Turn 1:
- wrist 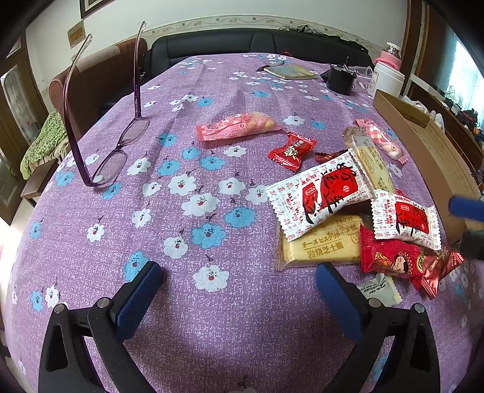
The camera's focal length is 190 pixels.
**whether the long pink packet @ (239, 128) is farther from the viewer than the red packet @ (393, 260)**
Yes

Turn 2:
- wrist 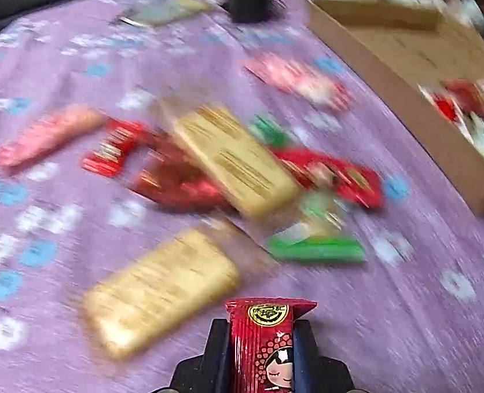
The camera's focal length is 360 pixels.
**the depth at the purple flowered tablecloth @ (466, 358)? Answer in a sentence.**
The purple flowered tablecloth @ (466, 358) appears at a camera distance of 0.124 m.

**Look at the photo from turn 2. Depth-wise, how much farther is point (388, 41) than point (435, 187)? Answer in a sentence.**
Along the optical axis, point (388, 41) is offset behind point (435, 187) by 0.157 m.

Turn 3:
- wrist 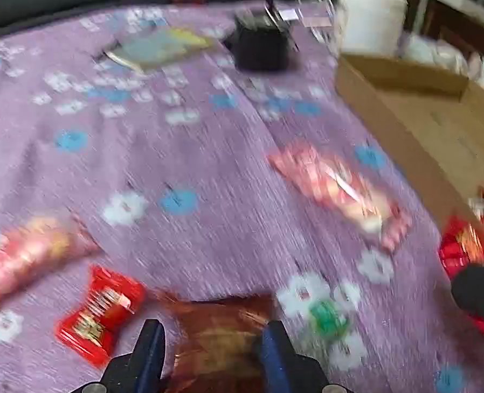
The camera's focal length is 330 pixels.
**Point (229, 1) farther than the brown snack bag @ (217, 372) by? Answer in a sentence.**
The front-to-back separation from the brown snack bag @ (217, 372) back to point (229, 1) is 1.107 m.

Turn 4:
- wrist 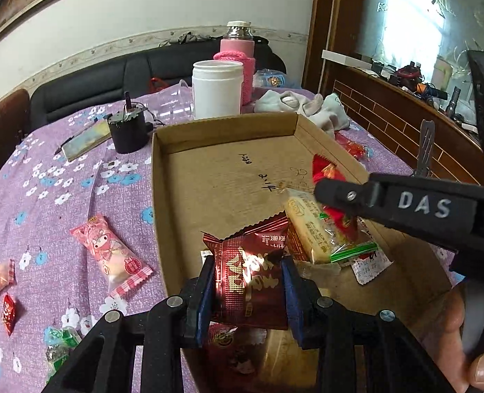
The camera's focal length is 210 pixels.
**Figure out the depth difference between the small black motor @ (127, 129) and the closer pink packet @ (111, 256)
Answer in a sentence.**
From the viewpoint, the small black motor @ (127, 129) is farther than the pink packet @ (111, 256) by approximately 0.119 m.

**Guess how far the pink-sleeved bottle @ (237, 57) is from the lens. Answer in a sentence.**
The pink-sleeved bottle @ (237, 57) is at a depth of 0.345 m.

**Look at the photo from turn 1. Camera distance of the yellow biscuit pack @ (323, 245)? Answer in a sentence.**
As far as I can tell, the yellow biscuit pack @ (323, 245) is 0.111 m from the camera.

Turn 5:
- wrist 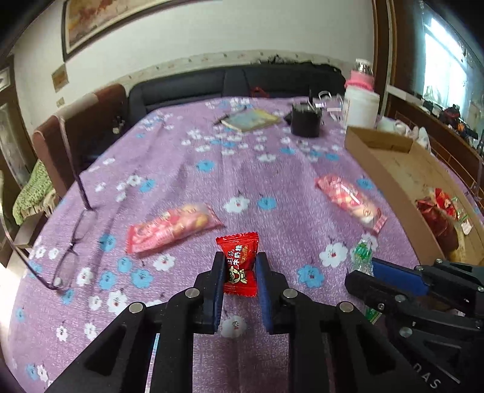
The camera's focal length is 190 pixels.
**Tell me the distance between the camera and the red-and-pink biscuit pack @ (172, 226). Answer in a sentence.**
Seen from the camera, the red-and-pink biscuit pack @ (172, 226) lies at a depth of 0.162 m.

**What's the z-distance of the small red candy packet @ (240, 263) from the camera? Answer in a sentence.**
Relative to the camera, the small red candy packet @ (240, 263) sits at a depth of 0.115 m.

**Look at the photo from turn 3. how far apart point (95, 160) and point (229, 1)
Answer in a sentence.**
The distance separating point (95, 160) and point (229, 1) is roughly 1.268 m.

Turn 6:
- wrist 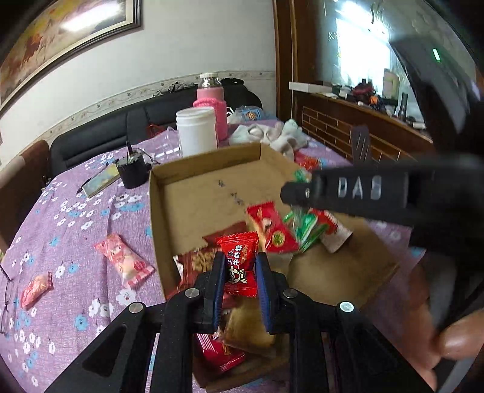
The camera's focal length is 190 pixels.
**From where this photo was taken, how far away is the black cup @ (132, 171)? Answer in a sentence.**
The black cup @ (132, 171) has a depth from the camera of 0.304 m.

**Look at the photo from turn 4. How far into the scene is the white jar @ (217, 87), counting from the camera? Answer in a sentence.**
The white jar @ (217, 87) has a depth from the camera of 0.295 m.

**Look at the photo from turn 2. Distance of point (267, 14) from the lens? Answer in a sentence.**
The depth of point (267, 14) is 0.407 m.

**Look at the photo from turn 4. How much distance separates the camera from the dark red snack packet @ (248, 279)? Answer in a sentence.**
Along the camera's viewing axis, the dark red snack packet @ (248, 279) is 0.095 m out.

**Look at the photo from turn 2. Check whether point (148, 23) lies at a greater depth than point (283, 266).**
Yes

